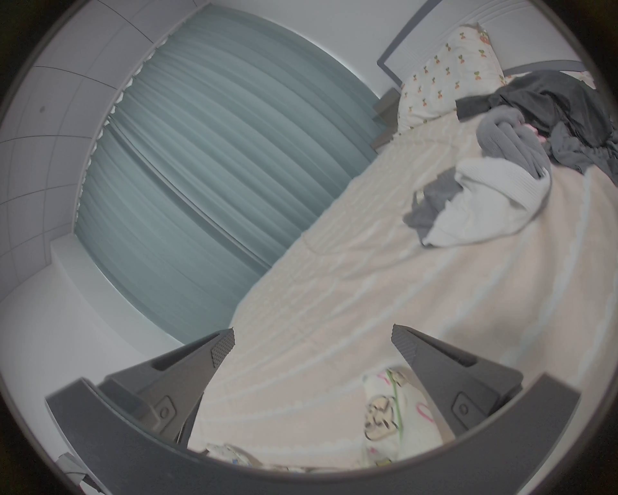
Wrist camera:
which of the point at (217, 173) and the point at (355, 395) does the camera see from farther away point at (217, 173)
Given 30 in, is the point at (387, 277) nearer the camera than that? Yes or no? Yes.
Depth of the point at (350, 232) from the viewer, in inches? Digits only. 20.3
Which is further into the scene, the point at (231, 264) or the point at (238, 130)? point at (231, 264)
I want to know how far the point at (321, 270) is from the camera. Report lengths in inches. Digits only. 19.7
